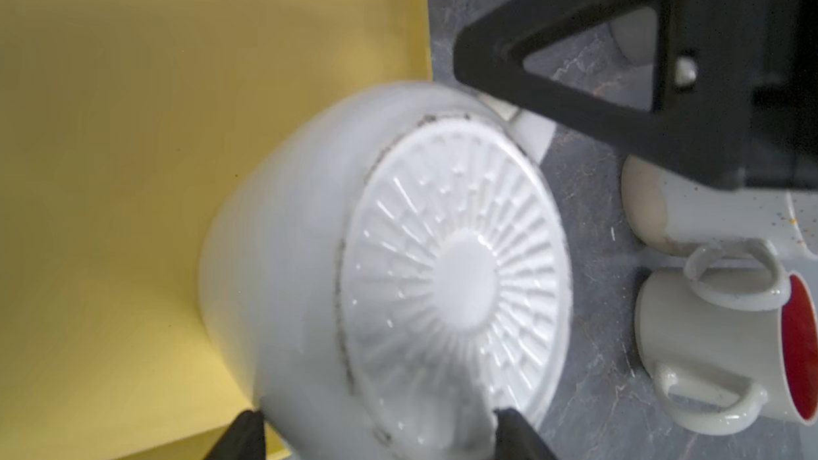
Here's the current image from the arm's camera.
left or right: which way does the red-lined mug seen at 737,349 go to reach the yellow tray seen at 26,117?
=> Left
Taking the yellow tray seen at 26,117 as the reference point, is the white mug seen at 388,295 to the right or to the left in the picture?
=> Right
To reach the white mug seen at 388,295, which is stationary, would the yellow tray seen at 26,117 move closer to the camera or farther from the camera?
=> Closer
